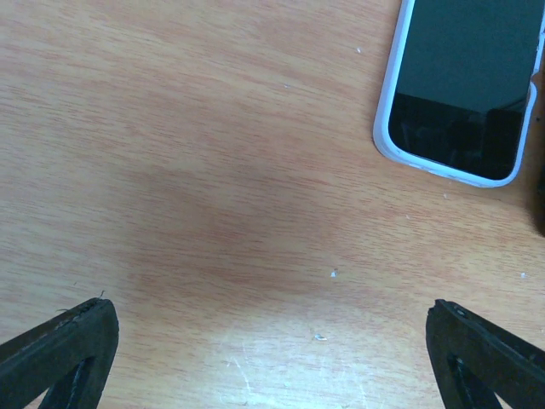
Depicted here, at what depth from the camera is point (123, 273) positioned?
140 millimetres

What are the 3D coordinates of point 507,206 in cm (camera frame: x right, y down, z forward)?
(12.6, 0.2, 17.5)

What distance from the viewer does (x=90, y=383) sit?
8.2cm

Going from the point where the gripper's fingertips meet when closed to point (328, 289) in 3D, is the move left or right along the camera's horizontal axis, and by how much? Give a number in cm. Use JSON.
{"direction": "right", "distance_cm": 2.7}

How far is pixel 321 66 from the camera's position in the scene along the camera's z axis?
16.2cm

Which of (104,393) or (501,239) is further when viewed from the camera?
(501,239)

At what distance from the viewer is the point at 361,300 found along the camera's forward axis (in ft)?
0.516

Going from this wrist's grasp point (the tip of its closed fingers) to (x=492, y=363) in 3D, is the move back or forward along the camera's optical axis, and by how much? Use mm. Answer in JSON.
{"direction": "back", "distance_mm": 28}

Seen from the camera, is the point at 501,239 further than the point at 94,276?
Yes

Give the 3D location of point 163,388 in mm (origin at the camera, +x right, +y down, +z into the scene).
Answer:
(-45, 78, 139)

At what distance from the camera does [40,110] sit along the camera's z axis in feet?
0.455

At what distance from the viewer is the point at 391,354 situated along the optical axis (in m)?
0.158

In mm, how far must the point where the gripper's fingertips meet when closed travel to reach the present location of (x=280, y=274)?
56

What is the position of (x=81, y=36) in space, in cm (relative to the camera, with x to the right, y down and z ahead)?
(-8.2, -7.2, 14.3)

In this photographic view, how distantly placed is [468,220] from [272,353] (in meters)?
0.119

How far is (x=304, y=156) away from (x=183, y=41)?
76 millimetres

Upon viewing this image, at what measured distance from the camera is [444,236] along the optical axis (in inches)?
6.58

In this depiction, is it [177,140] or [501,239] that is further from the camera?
[501,239]

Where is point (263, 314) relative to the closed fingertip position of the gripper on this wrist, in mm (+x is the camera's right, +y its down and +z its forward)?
(-3, 17, 53)

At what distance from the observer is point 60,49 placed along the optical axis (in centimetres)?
14.2

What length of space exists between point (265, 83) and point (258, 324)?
0.363 feet

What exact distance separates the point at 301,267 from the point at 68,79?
131 mm

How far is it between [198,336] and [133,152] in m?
0.084

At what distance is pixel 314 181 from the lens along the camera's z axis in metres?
0.157

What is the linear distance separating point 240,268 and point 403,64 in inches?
4.82
